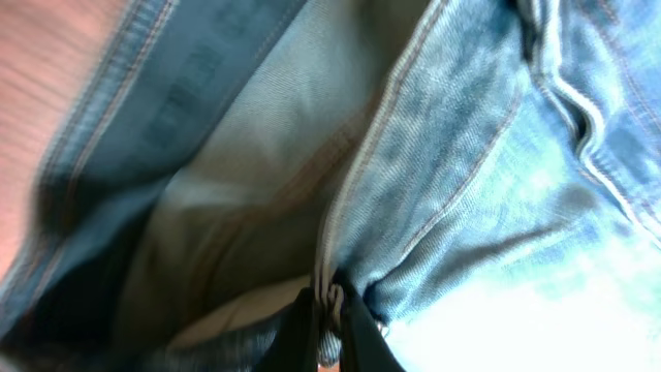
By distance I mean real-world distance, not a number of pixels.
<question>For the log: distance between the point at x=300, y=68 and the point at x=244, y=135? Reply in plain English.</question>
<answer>It's about 3.4 cm.</answer>
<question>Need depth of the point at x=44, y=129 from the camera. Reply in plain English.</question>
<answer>About 12.0 cm.</answer>
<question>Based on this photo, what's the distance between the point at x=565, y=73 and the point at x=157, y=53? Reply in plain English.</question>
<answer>roughly 14.9 cm</answer>
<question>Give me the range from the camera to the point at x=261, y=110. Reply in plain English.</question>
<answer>Estimated at 12.4 cm.</answer>
